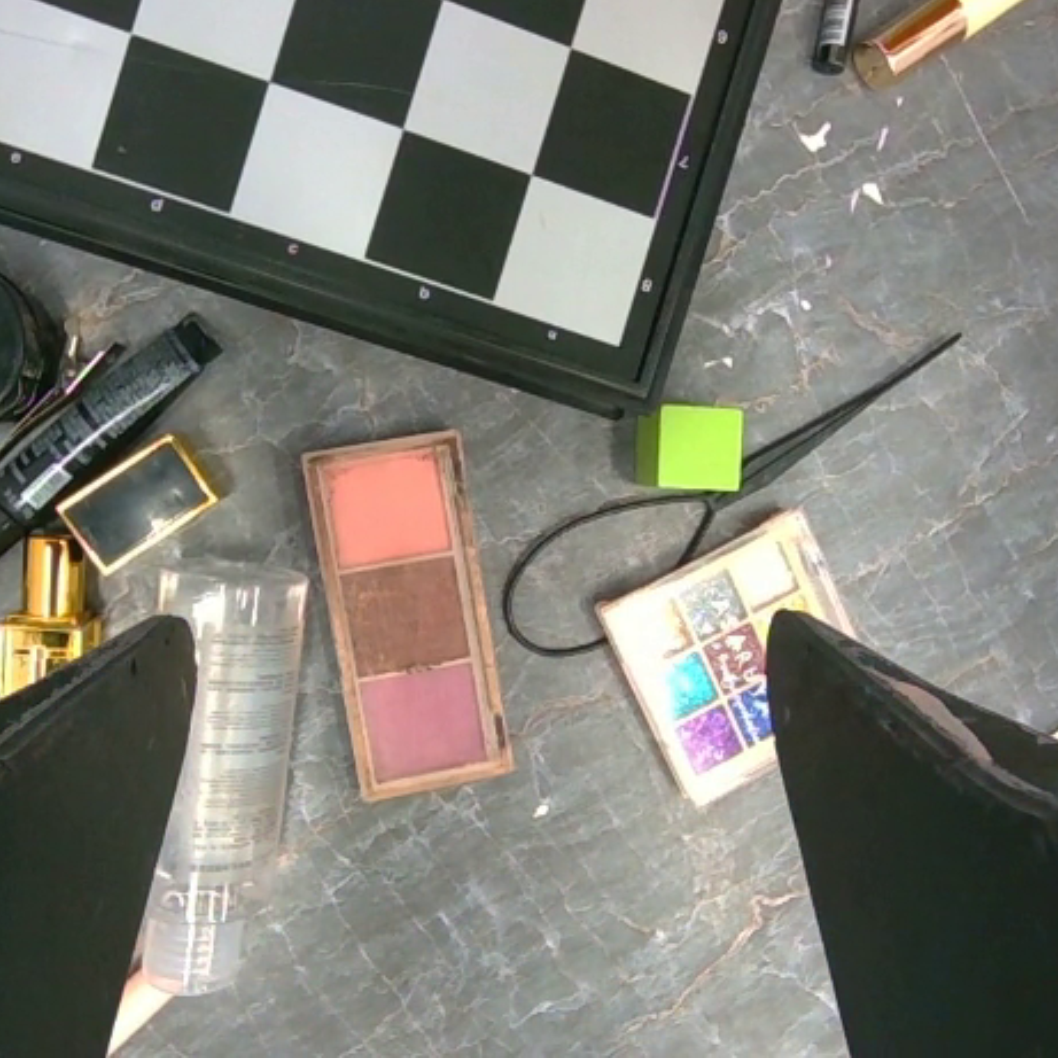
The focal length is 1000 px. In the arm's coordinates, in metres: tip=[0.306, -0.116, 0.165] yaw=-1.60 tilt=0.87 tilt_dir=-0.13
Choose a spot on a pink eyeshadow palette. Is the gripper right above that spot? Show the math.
Pink eyeshadow palette: at (407, 611)
Spot straight below the gripper: (422, 565)
Gap right in the image ≈ -0.005 m
Gap up in the image ≈ -0.013 m
Image right, in the arm's axes = (cos(yaw), sin(yaw)) = (cos(-1.60), sin(-1.60)) = (-0.029, -1.000)
Image up, in the arm's axes = (-sin(yaw), cos(yaw)) = (1.000, -0.029)
Move = gap right × image right + gap up × image up = -0.005 × (-0.029, -1.000) + (-0.013) × (1.000, -0.029) = (-0.013, 0.005) m
Goal = tip + move = (0.306, -0.116) + (-0.013, 0.005) = (0.293, -0.111) m
Distance to move = √((-0.013)² + 0.005²) = 0.014 m
Lined up (within 0.02 m)? 0.014 < 0.02, so yes
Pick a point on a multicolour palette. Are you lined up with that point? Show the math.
Multicolour palette: at (717, 652)
Spot straight below the gripper: (422, 565)
Gap right in the image ≈ 0.092 m
Gap up in the image ≈ -0.028 m
Image right, in the arm's axes = (cos(yaw), sin(yaw)) = (cos(-1.60), sin(-1.60)) = (-0.029, -1.000)
Image up, in the arm's axes = (-sin(yaw), cos(yaw)) = (1.000, -0.029)
Move = gap right × image right + gap up × image up = 0.092 × (-0.029, -1.000) + (-0.028) × (1.000, -0.029) = (-0.031, -0.091) m
Goal = tip + move = (0.306, -0.116) + (-0.031, -0.091) = (0.275, -0.207) m
Distance to move = √((-0.031)² + (-0.091)²) = 0.096 m
Lined up (within 0.02 m)? 0.096 ≥ 0.02, so no
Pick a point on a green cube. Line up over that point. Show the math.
Green cube: at (687, 446)
Spot straight below the gripper: (422, 565)
Gap right in the image ≈ 0.075 m
Gap up in the image ≈ 0.034 m
Image right, in the arm's axes = (cos(yaw), sin(yaw)) = (cos(-1.60), sin(-1.60)) = (-0.029, -1.000)
Image up, in the arm's axes = (-sin(yaw), cos(yaw)) = (1.000, -0.029)
Move = gap right × image right + gap up × image up = 0.075 × (-0.029, -1.000) + 0.034 × (1.000, -0.029) = (0.032, -0.076) m
Goal = tip + move = (0.306, -0.116) + (0.032, -0.076) = (0.338, -0.192) m
Distance to move = √(0.032² + (-0.076)²) = 0.082 m
Already lined up (within 0.02 m)? 0.082 ≥ 0.02, so no
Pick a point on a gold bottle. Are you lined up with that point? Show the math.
Gold bottle: at (47, 611)
Spot straight below the gripper: (422, 565)
Gap right in the image ≈ -0.104 m
Gap up in the image ≈ -0.010 m
Image right, in the arm's axes = (cos(yaw), sin(yaw)) = (cos(-1.60), sin(-1.60)) = (-0.029, -1.000)
Image up, in the arm's axes = (-sin(yaw), cos(yaw)) = (1.000, -0.029)
Move = gap right × image right + gap up × image up = -0.104 × (-0.029, -1.000) + (-0.010) × (1.000, -0.029) = (-0.007, 0.104) m
Goal = tip + move = (0.306, -0.116) + (-0.007, 0.104) = (0.299, -0.012) m
Distance to move = √((-0.007)² + 0.104²) = 0.104 m
Lined up (within 0.02 m)? 0.104 ≥ 0.02, so no
